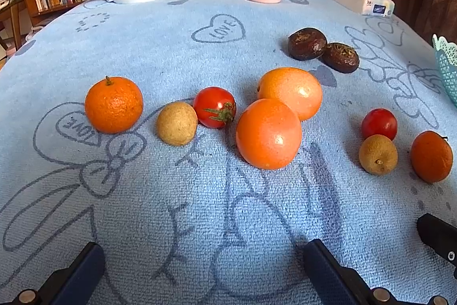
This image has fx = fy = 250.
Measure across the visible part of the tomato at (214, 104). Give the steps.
Real size ≈ 2.7 cm
Endpoints: (207, 87), (223, 126)
Size in the image = √((223 − 207)² + (126 − 87)²) = 42 px
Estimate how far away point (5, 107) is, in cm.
17.6
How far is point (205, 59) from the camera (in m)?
0.20
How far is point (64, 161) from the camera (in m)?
0.14
